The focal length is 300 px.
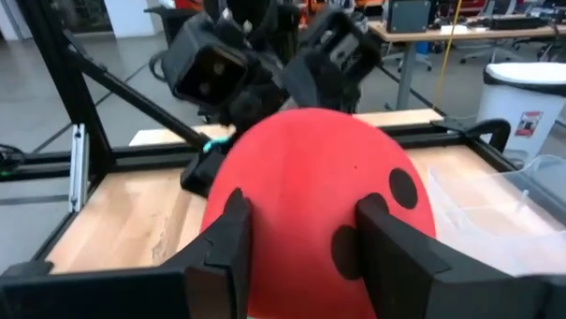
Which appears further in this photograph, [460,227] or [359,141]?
[460,227]

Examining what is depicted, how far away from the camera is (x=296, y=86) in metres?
0.194

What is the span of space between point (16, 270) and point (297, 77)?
0.447 m

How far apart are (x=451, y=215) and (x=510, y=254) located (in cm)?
8.0

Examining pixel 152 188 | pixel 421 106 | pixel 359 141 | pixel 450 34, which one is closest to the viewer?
pixel 359 141

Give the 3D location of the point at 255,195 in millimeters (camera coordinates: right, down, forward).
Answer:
(-9, 12, 103)

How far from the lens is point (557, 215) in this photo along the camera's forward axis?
418mm

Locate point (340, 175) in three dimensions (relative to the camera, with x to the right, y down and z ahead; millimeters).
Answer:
(19, 5, 104)

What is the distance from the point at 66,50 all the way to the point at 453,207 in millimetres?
599

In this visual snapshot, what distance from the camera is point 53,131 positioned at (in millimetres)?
2616

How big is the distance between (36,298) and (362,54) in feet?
0.720

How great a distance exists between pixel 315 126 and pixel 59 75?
1.753ft

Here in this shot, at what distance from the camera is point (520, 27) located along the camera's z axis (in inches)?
77.56

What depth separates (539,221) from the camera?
42.3 cm

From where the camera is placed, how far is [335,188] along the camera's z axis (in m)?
0.101

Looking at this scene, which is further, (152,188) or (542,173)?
(152,188)

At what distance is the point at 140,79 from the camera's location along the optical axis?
3.616 meters

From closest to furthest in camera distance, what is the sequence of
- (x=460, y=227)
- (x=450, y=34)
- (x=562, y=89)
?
(x=460, y=227) < (x=562, y=89) < (x=450, y=34)

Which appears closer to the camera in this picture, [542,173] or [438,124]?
[542,173]

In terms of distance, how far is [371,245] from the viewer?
0.090 m

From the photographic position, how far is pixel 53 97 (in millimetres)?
3349

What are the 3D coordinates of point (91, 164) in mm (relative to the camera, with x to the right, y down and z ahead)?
(-355, 9, 551)

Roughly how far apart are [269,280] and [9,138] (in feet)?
11.083
